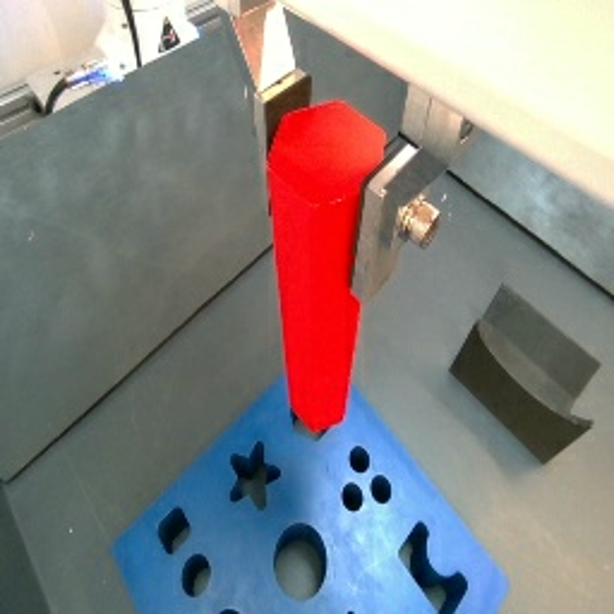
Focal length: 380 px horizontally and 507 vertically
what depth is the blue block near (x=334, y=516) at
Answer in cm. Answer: The blue block near (x=334, y=516) lies at roughly 32 centimetres from the camera.
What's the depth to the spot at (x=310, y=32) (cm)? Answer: The z-distance from the camera to the spot at (x=310, y=32) is 48 centimetres.
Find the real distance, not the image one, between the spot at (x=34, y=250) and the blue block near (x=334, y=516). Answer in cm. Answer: The actual distance between the spot at (x=34, y=250) and the blue block near (x=334, y=516) is close to 32 centimetres.
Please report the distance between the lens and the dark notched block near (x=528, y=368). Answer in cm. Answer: The z-distance from the camera to the dark notched block near (x=528, y=368) is 44 centimetres.
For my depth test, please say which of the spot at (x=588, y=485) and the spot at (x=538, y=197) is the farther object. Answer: Of the spot at (x=588, y=485) and the spot at (x=538, y=197), the more distant from the viewpoint is the spot at (x=538, y=197).
